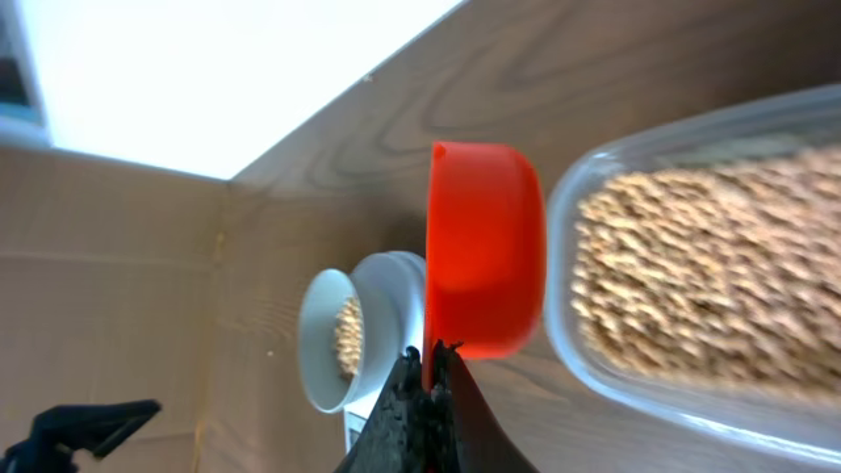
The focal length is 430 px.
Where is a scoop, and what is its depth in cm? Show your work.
Position in the image: (486, 221)
Edges: (427, 264), (544, 267)
Apparent size = sqrt((544 - 427)^2 + (267 - 264)^2) = 117 px
True size ≈ 3.2 cm
Depth = focal length * true size / apparent size = 430 * 3.2 / 117 = 11.8 cm
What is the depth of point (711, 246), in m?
0.18
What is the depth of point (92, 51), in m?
0.52
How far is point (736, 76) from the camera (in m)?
0.22
